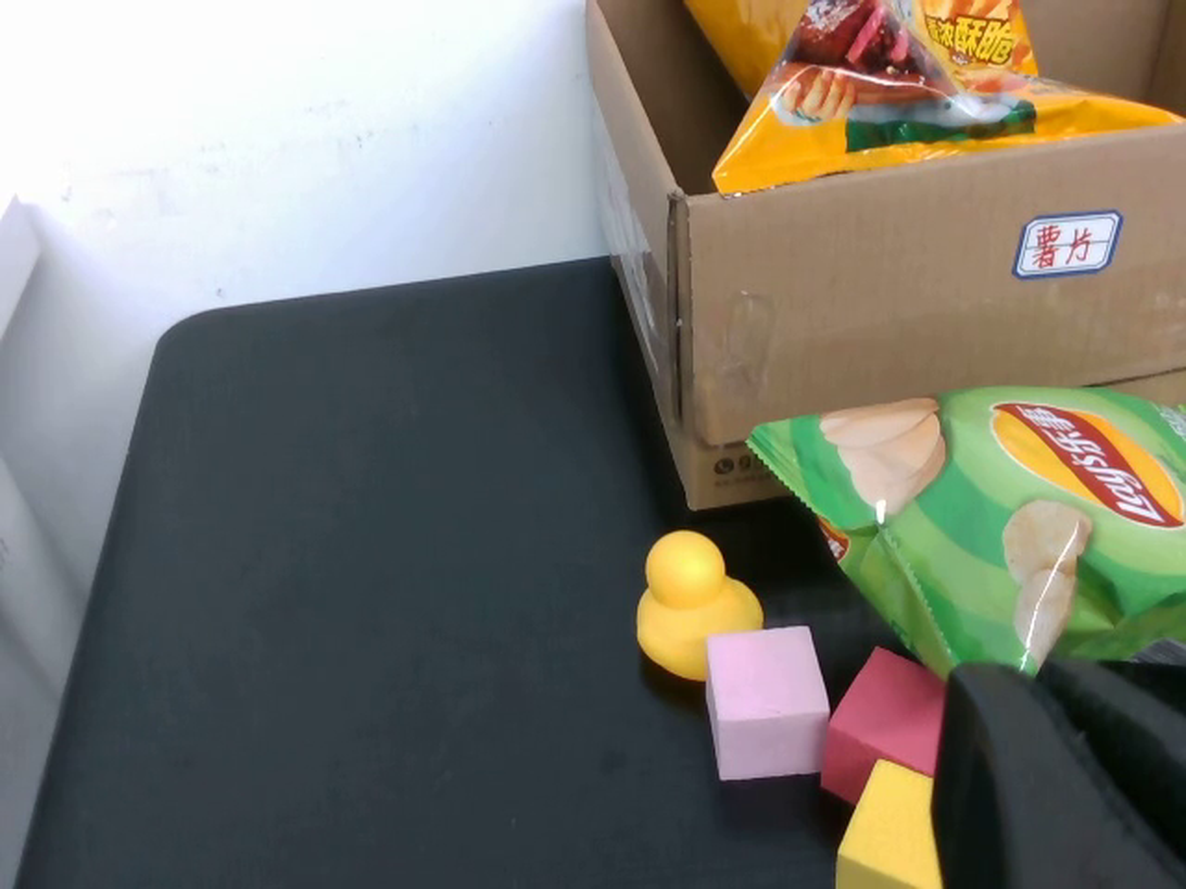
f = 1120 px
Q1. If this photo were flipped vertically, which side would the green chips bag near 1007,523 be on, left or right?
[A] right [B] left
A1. A

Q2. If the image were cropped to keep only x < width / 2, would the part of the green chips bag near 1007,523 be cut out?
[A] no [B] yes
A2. B

